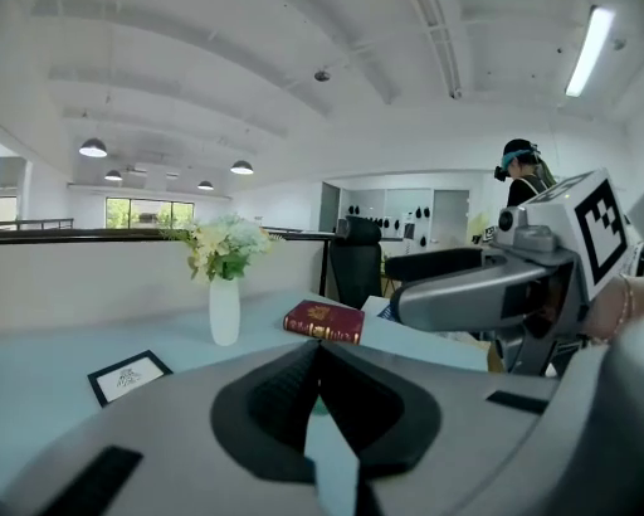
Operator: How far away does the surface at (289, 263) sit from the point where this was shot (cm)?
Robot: 91.0 centimeters.
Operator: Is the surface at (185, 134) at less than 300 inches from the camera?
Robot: Yep.
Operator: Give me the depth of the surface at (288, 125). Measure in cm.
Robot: 381.2 centimeters.
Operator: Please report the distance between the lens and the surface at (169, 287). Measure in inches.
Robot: 19.7 inches.
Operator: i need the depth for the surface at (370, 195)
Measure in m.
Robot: 4.833 meters.
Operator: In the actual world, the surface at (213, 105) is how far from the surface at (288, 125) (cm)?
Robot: 174.5 centimeters.
